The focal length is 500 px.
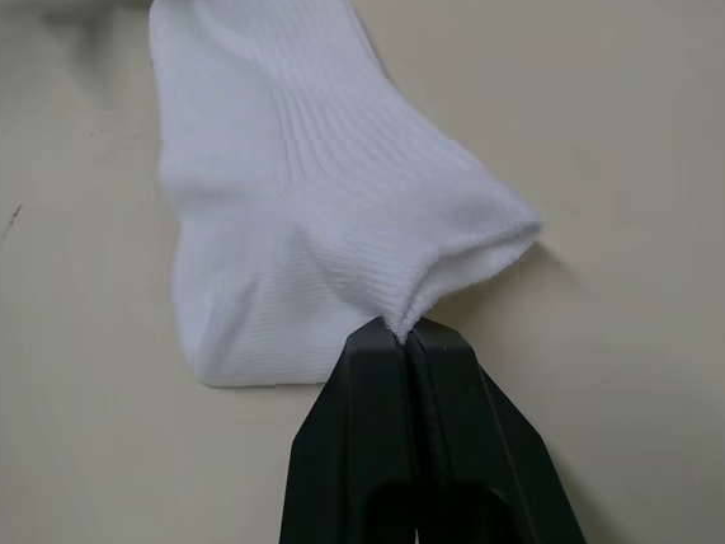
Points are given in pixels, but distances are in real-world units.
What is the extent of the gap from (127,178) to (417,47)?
11.3 centimetres

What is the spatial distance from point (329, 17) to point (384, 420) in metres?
0.17

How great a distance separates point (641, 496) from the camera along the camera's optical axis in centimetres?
9.2

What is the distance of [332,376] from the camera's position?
7.5 centimetres

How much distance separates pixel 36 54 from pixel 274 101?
16.6cm

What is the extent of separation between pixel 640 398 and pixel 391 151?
84mm

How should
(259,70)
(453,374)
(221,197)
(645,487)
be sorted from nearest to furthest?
(453,374) < (645,487) < (221,197) < (259,70)

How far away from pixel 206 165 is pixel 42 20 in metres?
0.20

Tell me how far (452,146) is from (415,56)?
0.06 metres

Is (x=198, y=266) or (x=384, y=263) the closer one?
(x=384, y=263)

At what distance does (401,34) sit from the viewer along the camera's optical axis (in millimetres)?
182

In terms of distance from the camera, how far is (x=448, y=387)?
0.227 feet

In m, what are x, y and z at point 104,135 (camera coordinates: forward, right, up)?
(0.195, -0.102, 0.054)

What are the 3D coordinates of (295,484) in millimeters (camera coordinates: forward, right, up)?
(61, -8, -26)

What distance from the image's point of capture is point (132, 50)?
0.22 meters

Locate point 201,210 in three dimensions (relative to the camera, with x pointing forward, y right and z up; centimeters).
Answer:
(14.4, -4.7, 1.8)

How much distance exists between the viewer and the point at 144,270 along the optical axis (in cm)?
15.2

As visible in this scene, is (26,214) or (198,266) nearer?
(198,266)

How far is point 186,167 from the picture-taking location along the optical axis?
15.0 centimetres

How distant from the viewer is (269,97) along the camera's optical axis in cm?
16.3

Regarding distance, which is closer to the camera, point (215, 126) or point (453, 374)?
point (453, 374)

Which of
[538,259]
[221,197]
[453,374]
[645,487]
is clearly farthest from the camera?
[221,197]

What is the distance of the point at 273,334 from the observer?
113 mm
